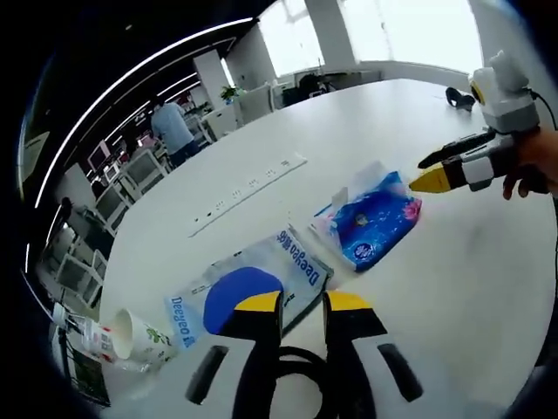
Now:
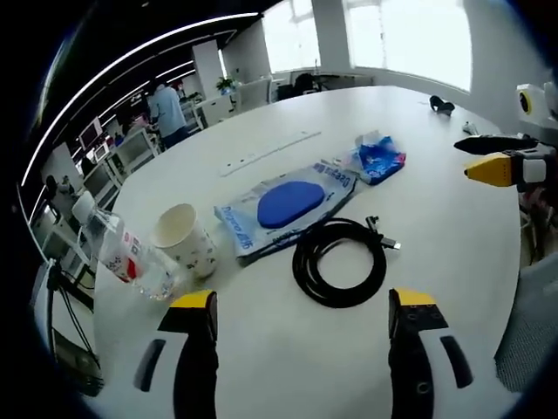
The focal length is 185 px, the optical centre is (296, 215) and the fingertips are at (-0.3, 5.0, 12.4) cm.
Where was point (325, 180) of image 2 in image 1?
[289, 267]
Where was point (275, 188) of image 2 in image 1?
[227, 276]
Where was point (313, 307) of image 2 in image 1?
out of view
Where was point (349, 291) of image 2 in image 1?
out of view
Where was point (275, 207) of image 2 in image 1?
[222, 309]
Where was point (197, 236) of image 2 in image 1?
[140, 349]
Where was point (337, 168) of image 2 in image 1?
[307, 246]
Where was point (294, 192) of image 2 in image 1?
[245, 287]
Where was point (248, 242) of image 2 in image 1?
[194, 349]
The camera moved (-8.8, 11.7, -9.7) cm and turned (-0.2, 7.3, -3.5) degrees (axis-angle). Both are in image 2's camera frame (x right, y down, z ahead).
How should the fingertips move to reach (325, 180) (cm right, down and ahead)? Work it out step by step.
Same point in image 1: (289, 267)
Lens distortion: small
Without the rotation = (289, 267) rotated by (0.2, -7.3, 3.5) degrees = (262, 266)
Disparity in y = 266 - 180 = 86 px
Pixels from centre = 266 - 215 = 51 px
Depth = (focal length · move down - pixels from centre · move ahead) / disparity = (185 · 11.7 - 51 · (-9.7)) / 86 = (2164.5 - (-494.7)) / 86 = 2659.2 / 86 = 30.9 cm
Right of the camera ≈ 4.9 cm
Down from the camera ≈ -6.0 cm
From the fingertips = (right, down, depth) - fingertips = (4.9, -6.0, 30.9) - (-0.3, 5.0, 12.4) = (5.2, -11.0, 18.5) cm
Between the fingers? no
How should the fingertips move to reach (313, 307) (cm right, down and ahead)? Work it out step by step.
Same point in image 1: out of view, so can't triangulate
Estimated depth ≈ 17.6 cm
Right of the camera ≈ 1.7 cm
Down from the camera ≈ 9.6 cm
From the fingertips = (right, down, depth) - fingertips = (1.7, 9.6, 17.6) - (-0.3, 5.0, 12.4) = (2.0, 4.6, 5.2) cm
Between the fingers? no
